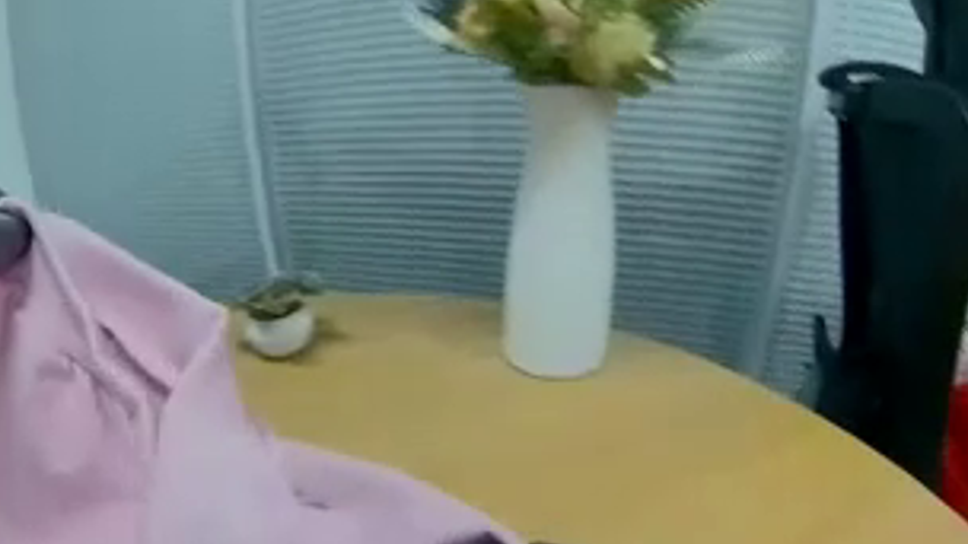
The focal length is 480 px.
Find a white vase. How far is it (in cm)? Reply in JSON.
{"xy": [558, 252], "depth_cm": 37.3}
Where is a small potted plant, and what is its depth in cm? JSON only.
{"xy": [275, 310], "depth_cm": 39.8}
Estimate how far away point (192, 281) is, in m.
1.122
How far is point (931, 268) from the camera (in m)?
0.323
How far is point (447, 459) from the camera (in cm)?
30.6
